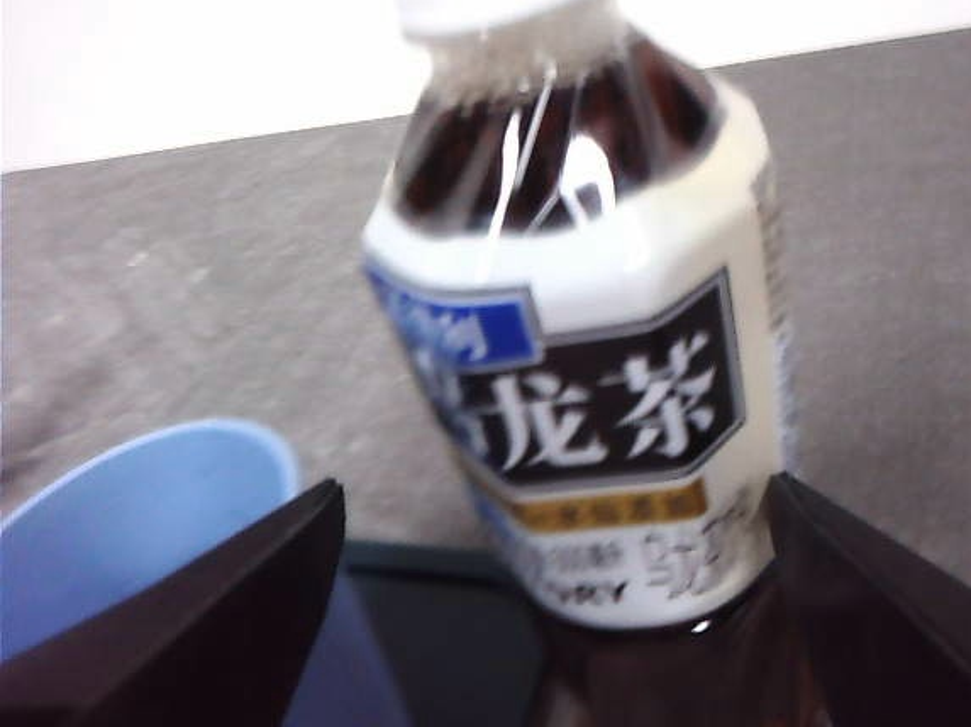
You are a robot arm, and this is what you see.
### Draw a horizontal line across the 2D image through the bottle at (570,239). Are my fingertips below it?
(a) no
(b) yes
b

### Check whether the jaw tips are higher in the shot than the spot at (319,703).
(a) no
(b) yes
b

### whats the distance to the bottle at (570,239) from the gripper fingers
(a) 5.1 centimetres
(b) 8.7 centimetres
a

